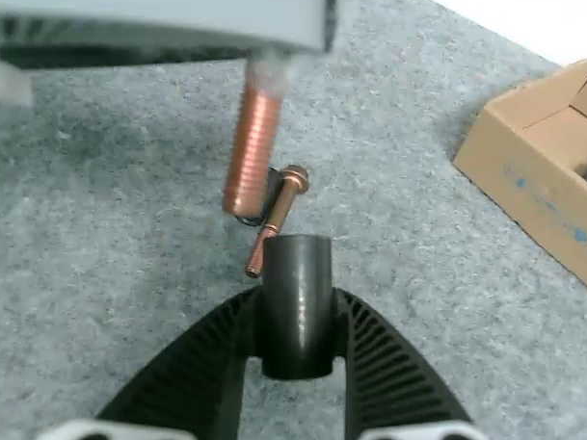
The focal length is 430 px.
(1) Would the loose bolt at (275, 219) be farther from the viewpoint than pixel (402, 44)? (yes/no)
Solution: No
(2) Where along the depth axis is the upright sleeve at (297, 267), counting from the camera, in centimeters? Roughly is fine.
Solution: 11 centimeters
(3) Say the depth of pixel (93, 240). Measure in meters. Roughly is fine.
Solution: 0.23 meters
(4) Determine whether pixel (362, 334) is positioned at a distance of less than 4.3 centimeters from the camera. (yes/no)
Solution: No
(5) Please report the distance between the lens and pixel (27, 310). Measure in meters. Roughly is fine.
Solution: 0.20 meters
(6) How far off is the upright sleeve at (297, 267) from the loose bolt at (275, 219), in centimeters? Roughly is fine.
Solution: 13 centimeters
